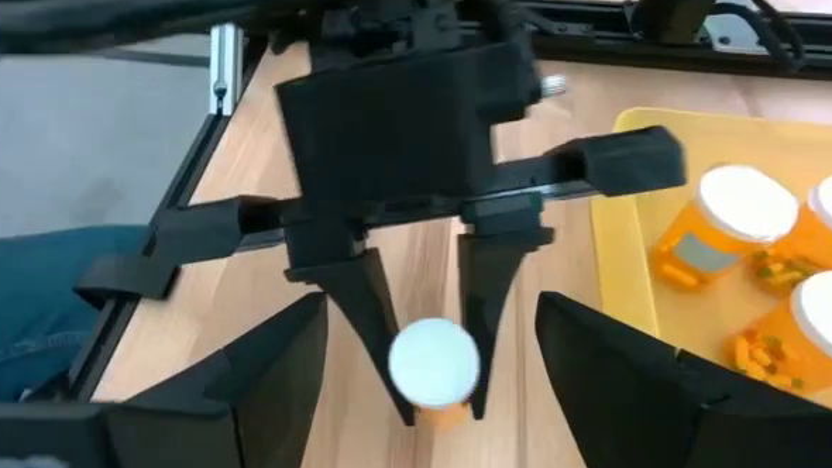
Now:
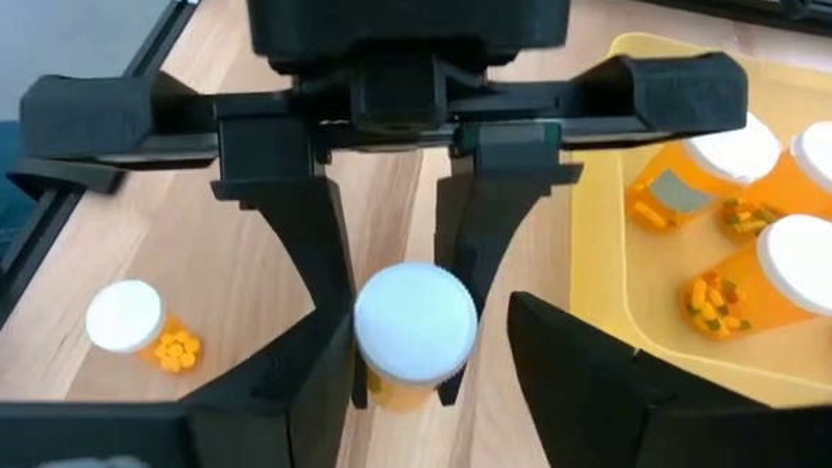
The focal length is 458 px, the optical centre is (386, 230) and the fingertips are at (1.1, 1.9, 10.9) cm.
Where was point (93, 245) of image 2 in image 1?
[152, 348]
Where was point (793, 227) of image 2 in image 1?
[826, 283]
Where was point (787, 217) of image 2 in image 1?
[821, 272]
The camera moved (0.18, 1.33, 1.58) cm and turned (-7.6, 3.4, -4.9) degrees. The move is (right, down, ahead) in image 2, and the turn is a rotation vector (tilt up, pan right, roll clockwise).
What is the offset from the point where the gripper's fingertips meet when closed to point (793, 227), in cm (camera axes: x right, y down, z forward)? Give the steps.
Same point in image 1: (826, 283)
Lens distortion: small
Without the rotation = (826, 283) rotated by (7.6, -3.4, 4.9) degrees = (769, 255)
Parallax in y = 255 - 227 = 28 px
Pixels from centre = 255 - 230 = 25 px
Depth = (focal length × move down - pixels from centre × move ahead) / parallax = (458 × 1.33 - 25 × 1.58) / 28 = (609.14 - 39.5) / 28 = 569.64 / 28 = 20.3 cm
Right of the camera ≈ 18.3 cm
Down from the camera ≈ -0.1 cm
Offset = (right, down, depth) - fingertips = (18.3, -0.1, 20.3) - (1.1, 1.9, 10.9) = (17.2, -2.0, 9.4) cm
If I closed now, would that point be between the fingertips? no
